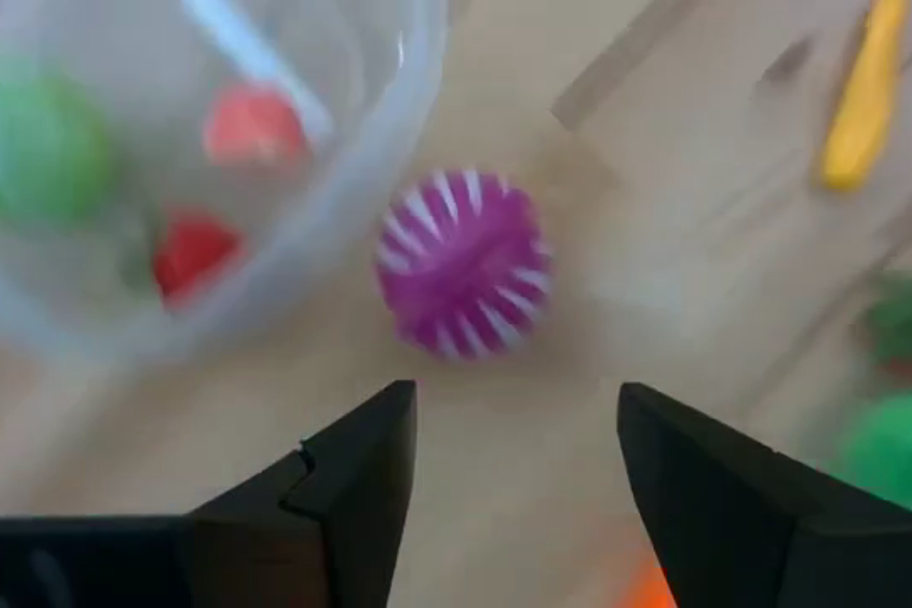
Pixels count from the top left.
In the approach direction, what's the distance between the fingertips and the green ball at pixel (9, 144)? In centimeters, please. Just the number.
6.7
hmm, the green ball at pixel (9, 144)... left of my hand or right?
left
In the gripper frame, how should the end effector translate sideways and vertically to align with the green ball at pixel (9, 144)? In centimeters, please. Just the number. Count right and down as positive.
[-14.4, -4.7]
